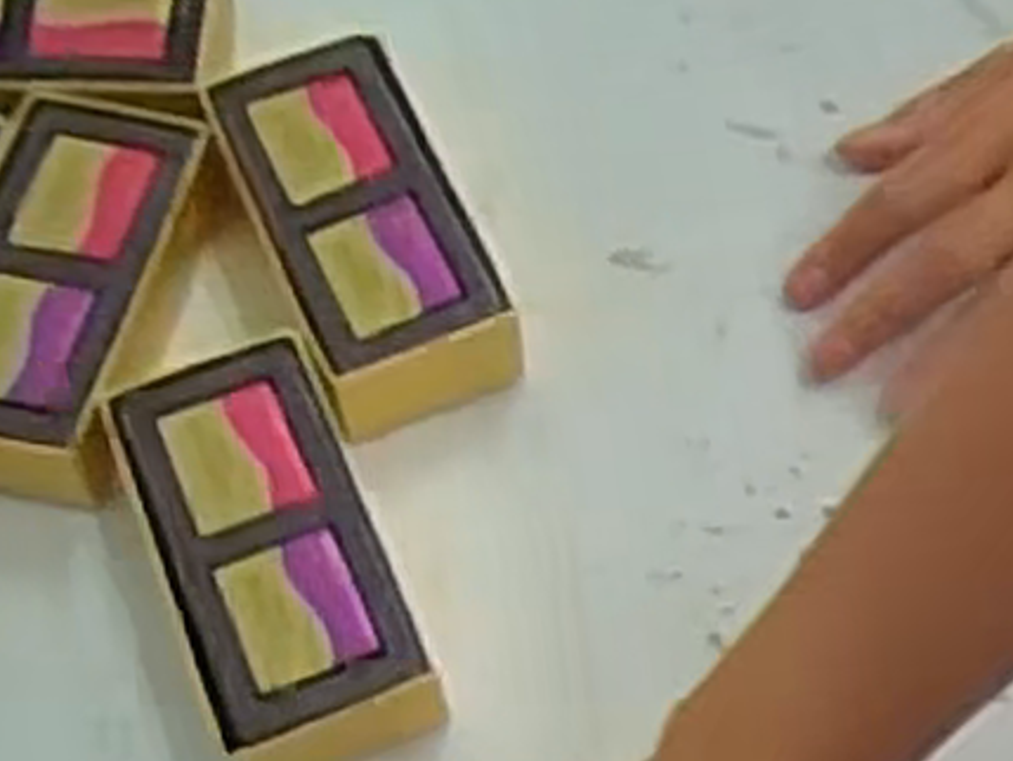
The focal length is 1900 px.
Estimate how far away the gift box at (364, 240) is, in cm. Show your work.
Edge pixels: (291, 54), (447, 410)
Real span ≈ 11.1 cm
Span in pixels = √((447 - 291)² + (410 - 54)²) = 389 px
Depth = focal length · real span / span in pixels = 1900 · 11.1 / 389 = 54.2 cm
